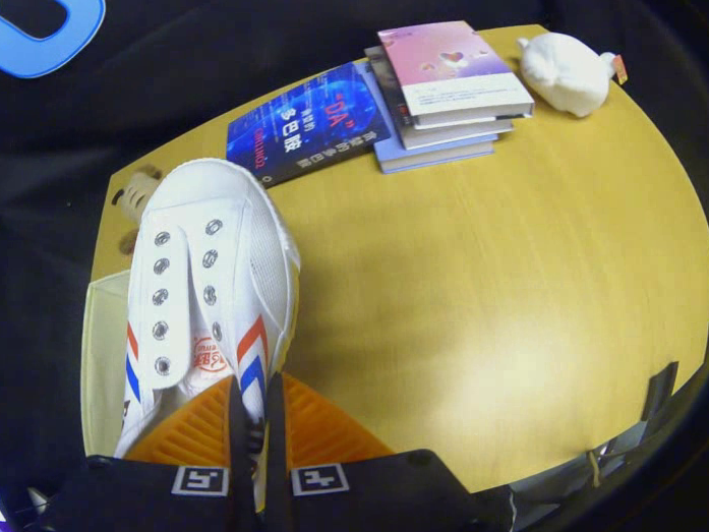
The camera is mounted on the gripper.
the white canvas shoe at <209, 273> distance to camera: 0.14m
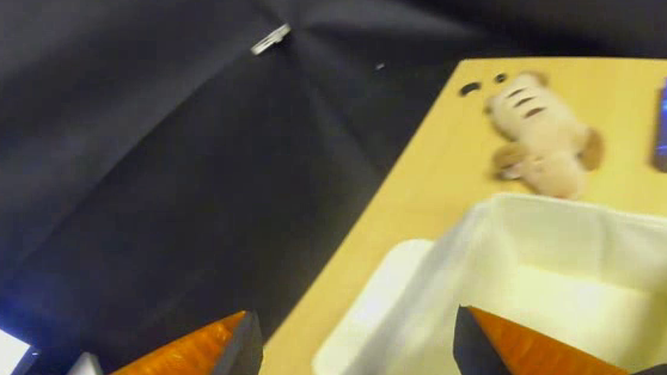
the tan plush toy at <543, 136> distance to camera: 0.45m
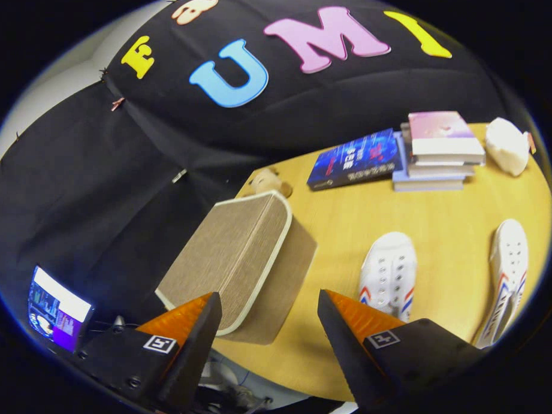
the point at <401, 203> distance to camera: 0.36m
